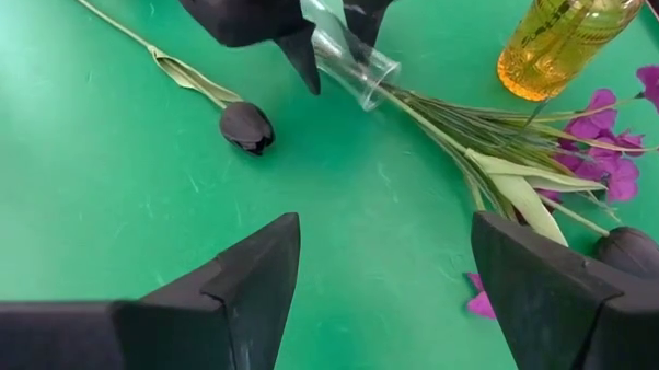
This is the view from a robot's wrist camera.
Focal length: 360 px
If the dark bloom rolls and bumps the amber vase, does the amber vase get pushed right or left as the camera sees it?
right
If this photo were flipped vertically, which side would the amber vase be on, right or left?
right
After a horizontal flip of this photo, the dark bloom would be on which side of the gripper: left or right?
right
